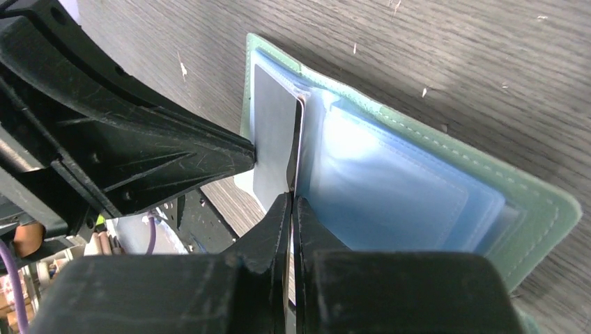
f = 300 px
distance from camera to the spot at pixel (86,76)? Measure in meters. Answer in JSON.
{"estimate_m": 0.130}
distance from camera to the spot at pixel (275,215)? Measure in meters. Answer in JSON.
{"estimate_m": 0.111}
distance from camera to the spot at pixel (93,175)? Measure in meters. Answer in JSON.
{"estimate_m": 0.146}
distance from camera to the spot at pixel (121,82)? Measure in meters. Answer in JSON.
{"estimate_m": 0.145}
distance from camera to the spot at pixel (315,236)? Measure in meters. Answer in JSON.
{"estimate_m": 0.091}
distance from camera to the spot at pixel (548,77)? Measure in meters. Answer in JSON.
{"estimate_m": 0.083}
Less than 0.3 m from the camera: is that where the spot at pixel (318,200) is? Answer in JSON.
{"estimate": true}
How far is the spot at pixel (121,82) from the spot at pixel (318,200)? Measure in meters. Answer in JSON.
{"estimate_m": 0.111}
